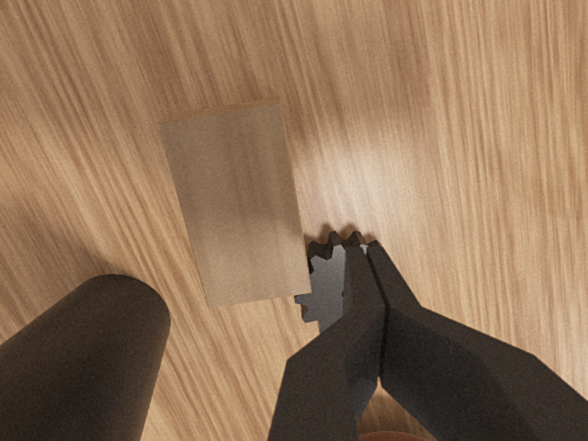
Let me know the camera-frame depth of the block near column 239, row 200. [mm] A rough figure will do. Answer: 134mm
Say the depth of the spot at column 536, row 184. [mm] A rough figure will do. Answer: 189mm
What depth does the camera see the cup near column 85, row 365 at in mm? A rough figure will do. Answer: 134mm
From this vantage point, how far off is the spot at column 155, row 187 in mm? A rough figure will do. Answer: 184mm
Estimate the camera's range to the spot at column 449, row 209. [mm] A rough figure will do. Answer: 193mm
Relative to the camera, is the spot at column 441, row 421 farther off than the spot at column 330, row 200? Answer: no
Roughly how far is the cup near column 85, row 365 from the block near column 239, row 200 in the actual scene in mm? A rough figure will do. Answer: 78mm
